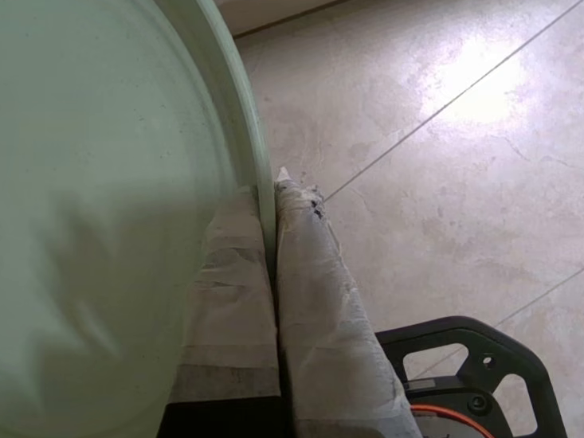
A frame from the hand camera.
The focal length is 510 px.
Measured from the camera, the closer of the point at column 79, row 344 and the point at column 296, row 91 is the point at column 79, row 344.
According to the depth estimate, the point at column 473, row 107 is 84.0 cm from the camera.
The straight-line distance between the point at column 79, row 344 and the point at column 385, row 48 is 77.1 cm.
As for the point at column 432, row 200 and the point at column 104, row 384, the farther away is the point at column 432, row 200.
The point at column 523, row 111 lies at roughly 83.5 cm from the camera.
